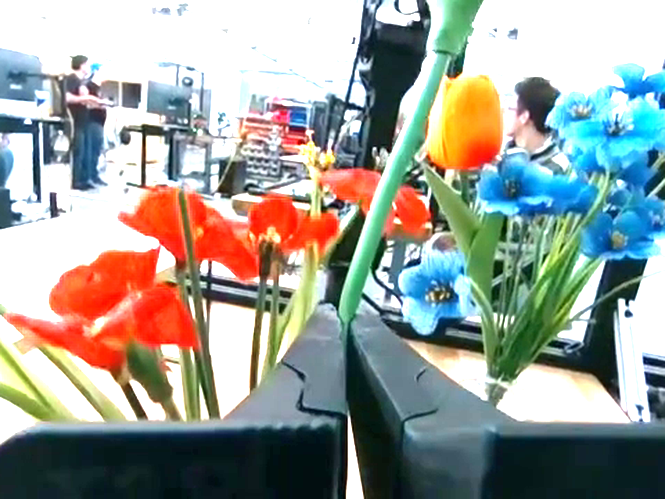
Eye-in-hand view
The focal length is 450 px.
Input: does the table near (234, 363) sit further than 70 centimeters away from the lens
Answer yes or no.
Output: no
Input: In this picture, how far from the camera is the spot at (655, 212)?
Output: 23.3 centimeters
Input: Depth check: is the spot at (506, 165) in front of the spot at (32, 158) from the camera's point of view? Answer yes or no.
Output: yes
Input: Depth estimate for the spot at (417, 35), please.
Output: 55.3 centimeters
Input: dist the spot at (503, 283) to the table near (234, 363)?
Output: 36.3 centimeters
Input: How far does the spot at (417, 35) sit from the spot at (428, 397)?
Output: 57.0 centimeters
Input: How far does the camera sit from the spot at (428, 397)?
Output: 6.6 centimeters
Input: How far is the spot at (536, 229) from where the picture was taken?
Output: 24.5 centimeters
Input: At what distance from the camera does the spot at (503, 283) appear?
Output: 27.1 centimeters
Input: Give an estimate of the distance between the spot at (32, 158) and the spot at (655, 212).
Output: 411.7 centimeters
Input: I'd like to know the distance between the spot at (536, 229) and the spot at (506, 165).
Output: 4.5 centimeters
